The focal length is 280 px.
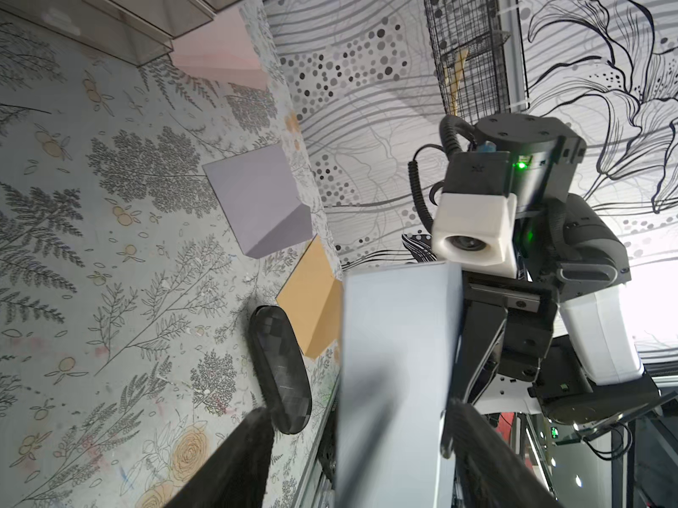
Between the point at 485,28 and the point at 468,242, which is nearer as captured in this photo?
the point at 468,242

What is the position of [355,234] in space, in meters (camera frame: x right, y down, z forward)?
(0.047, -0.048, 0.765)

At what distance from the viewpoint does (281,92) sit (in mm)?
580

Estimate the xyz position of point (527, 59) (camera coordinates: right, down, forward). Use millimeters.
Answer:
(375, -362, 545)

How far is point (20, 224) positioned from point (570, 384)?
1.830 ft

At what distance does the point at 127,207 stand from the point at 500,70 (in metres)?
0.647

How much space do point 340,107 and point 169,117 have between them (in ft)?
1.455

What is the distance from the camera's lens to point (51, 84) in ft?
0.725

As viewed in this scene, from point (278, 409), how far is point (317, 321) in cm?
19.3

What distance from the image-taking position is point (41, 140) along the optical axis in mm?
210

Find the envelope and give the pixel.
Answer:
[395,374]

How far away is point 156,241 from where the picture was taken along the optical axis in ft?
0.898

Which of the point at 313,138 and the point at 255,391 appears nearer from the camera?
the point at 255,391

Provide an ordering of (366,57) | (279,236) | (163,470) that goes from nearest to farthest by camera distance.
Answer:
(163,470), (279,236), (366,57)

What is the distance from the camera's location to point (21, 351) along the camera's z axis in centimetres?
18.2

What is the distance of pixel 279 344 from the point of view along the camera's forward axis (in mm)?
359

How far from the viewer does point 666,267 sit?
589mm

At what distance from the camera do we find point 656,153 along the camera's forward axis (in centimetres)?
53.5
